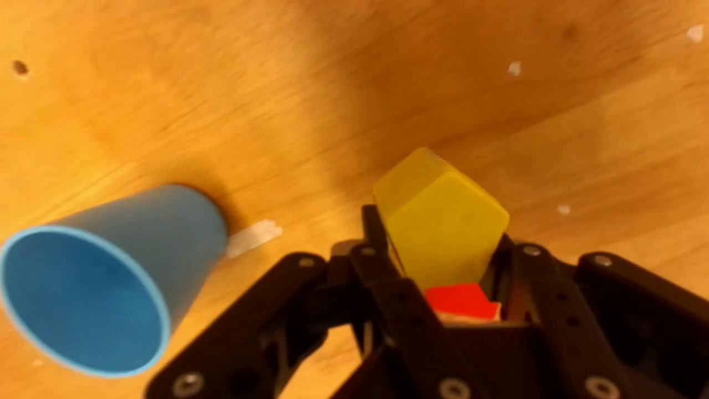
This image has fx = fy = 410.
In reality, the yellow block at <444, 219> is 36 mm wide.
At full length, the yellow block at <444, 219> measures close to 51 mm.
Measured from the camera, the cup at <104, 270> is 226 mm away.
